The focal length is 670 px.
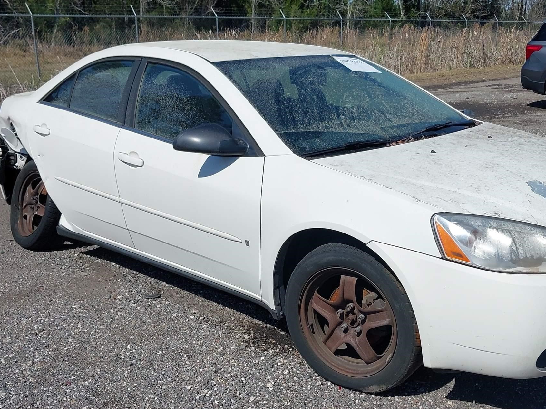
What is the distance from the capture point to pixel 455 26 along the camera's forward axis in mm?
23015

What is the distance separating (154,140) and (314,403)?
1.77 meters

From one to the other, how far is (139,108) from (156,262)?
95cm

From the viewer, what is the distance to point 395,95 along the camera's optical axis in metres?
4.22

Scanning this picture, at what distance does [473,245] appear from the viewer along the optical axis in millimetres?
2709

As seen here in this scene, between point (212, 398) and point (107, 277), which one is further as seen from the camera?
point (107, 277)

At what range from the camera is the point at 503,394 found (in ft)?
10.3

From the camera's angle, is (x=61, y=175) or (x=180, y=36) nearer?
(x=61, y=175)

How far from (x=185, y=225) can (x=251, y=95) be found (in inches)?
31.7

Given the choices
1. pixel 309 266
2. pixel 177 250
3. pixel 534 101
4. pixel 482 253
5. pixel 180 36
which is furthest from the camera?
pixel 180 36

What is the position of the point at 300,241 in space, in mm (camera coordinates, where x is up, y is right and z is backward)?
(-184, 142, -3356)

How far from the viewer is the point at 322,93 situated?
12.7 feet

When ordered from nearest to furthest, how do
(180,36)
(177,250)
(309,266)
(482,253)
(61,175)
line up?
(482,253), (309,266), (177,250), (61,175), (180,36)

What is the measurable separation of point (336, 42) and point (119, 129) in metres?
17.9

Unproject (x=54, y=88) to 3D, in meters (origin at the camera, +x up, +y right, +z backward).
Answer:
(0.82, -1.54, -4.88)

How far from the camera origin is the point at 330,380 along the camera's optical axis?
324cm

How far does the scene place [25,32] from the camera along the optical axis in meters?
19.9

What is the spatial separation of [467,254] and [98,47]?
1786 cm

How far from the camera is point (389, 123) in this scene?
3.86m

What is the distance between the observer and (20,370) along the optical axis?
3.54m

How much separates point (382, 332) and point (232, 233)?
0.95m

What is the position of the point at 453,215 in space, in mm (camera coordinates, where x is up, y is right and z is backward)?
(-47, 764, -2777)

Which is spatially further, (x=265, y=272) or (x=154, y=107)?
(x=154, y=107)
